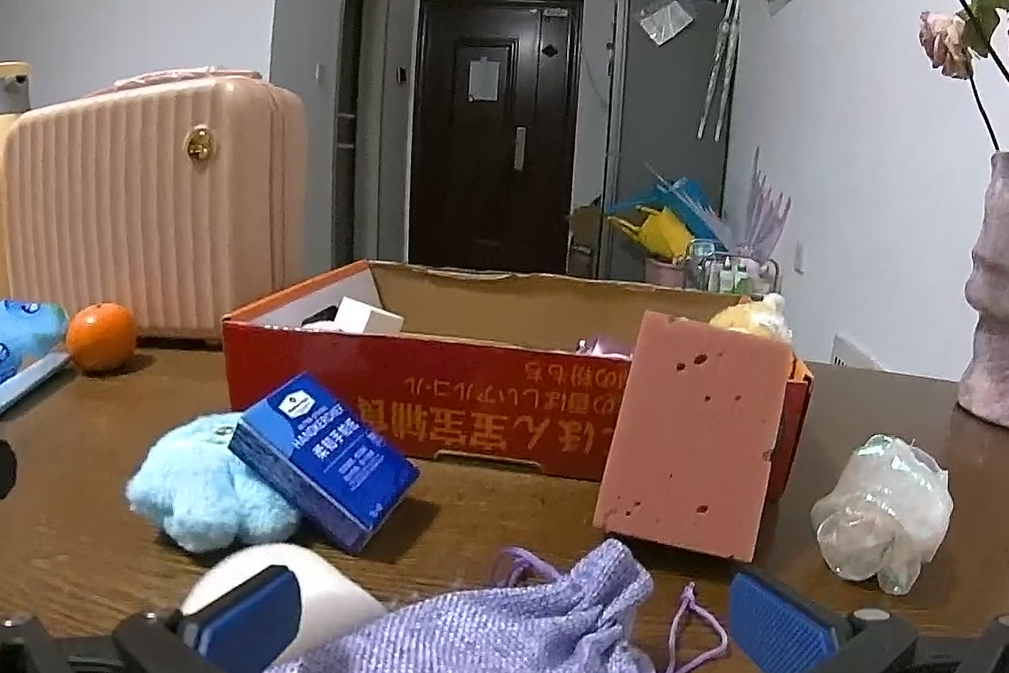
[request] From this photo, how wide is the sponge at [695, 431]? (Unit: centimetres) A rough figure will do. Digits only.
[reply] 7
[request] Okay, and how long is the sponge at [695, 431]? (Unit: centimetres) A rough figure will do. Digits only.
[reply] 10
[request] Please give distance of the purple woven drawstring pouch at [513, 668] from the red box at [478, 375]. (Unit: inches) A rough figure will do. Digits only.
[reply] 8
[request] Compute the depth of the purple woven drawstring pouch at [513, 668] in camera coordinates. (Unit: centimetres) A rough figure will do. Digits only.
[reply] 15
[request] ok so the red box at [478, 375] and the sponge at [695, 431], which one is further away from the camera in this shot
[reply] red box
